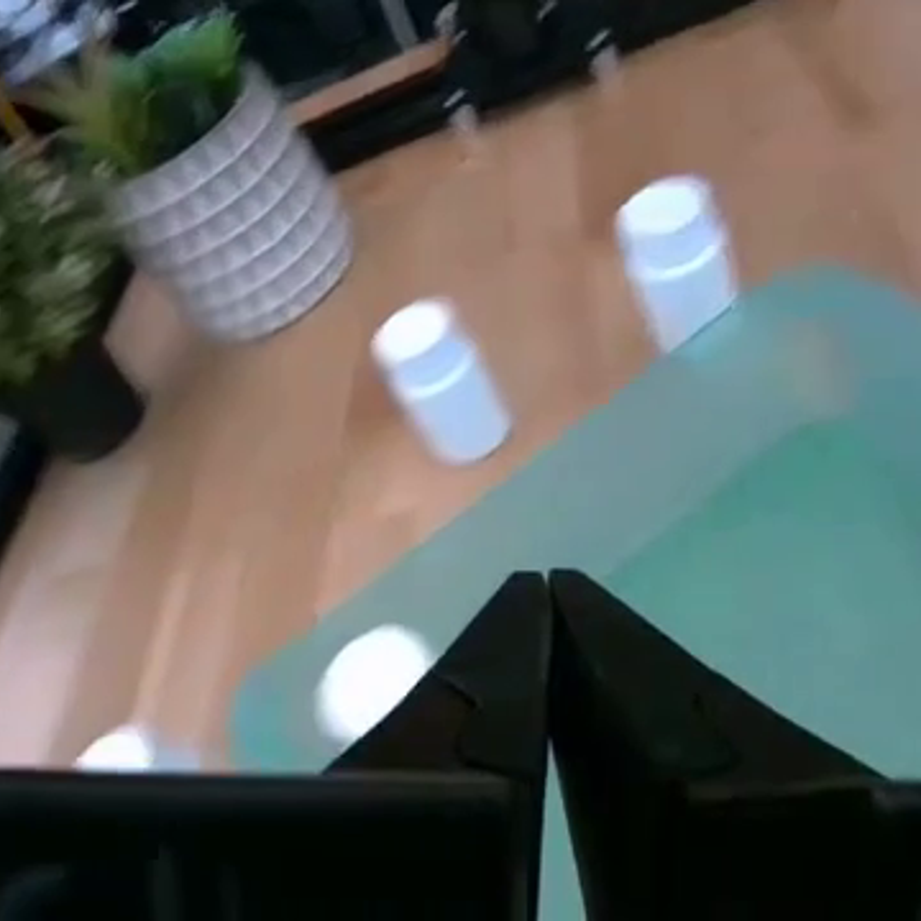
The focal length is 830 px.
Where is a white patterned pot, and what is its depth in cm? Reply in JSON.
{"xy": [231, 218], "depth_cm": 47.5}
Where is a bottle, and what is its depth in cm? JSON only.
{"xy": [669, 228], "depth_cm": 32.3}
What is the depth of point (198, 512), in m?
0.448
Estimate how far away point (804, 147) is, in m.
0.431
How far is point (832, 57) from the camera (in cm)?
47.0
